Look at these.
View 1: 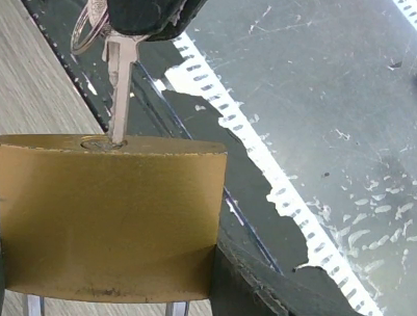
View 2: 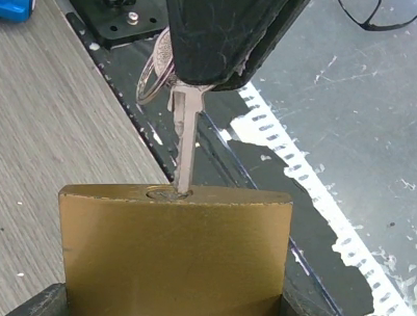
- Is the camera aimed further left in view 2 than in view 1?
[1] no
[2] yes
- 2
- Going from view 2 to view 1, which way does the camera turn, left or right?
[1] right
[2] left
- 1
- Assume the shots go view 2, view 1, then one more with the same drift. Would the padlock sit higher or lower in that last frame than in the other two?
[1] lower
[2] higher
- 2
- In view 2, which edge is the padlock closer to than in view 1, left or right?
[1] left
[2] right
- 2
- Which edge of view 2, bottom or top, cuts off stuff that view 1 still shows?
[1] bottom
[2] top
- 1
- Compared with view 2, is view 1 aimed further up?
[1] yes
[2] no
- 2
